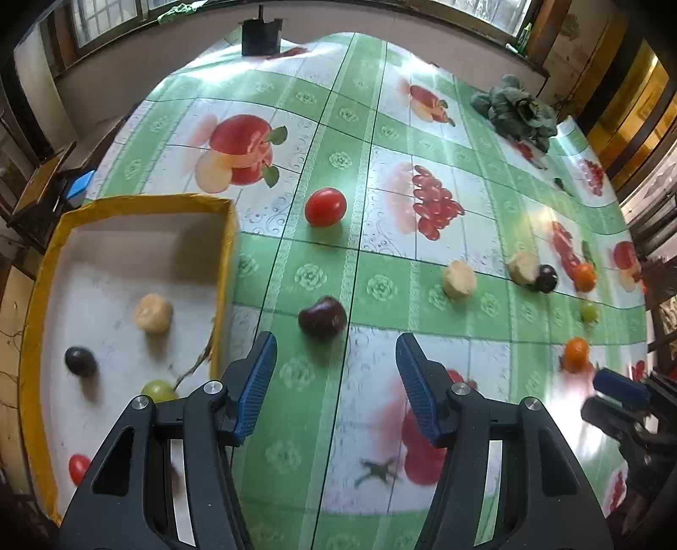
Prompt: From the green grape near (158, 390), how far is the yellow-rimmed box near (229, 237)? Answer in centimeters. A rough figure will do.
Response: 10

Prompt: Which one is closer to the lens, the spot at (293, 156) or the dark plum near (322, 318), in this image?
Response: dark plum near (322, 318)

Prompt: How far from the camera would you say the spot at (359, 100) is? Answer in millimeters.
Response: 261

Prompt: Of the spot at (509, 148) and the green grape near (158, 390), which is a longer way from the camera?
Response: spot at (509, 148)

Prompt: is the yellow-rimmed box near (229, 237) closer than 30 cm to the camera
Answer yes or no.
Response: yes

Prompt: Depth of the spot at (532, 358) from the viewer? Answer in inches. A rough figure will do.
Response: 7

